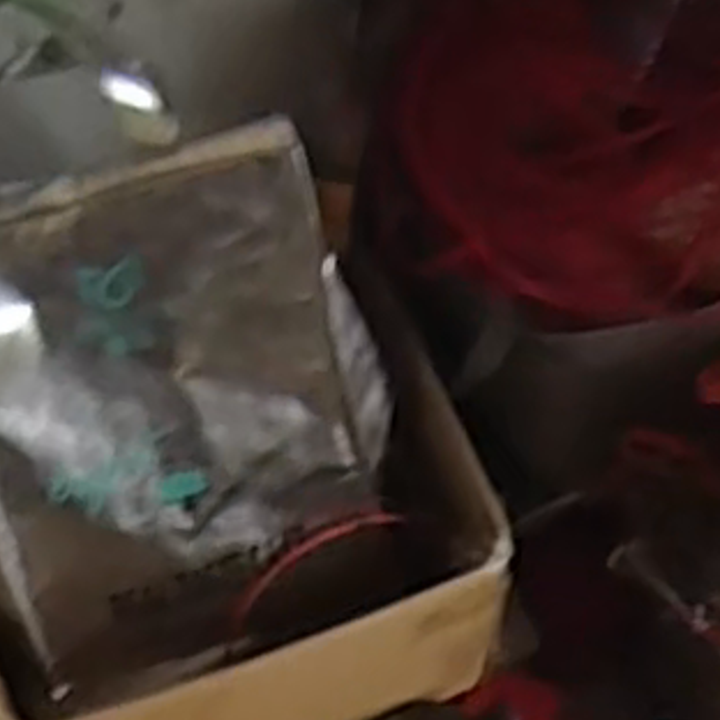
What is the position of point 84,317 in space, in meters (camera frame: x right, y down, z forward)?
(-0.186, -0.029, 0.948)

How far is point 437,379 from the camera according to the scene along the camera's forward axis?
44.19 inches

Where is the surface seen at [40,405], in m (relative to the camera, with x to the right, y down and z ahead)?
(-0.217, 0.031, 0.952)

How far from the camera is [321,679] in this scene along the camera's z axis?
3.319 feet

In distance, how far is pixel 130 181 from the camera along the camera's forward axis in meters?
0.904

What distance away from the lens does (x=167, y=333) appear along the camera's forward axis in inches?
38.09

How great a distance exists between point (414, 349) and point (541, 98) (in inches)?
9.08

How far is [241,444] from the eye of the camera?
1.001 m

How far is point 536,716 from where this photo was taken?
1.161 metres

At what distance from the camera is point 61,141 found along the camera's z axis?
1002mm

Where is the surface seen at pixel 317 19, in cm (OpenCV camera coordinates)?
(-3.3, -25.3, 107.0)

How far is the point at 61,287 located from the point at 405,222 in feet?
0.980

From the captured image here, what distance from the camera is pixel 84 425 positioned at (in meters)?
0.965

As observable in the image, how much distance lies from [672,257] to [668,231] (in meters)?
0.022

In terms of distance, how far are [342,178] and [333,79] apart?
7.9 cm

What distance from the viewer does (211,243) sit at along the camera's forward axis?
0.930m

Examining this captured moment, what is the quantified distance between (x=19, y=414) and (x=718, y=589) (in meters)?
0.539

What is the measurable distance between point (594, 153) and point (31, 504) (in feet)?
1.491
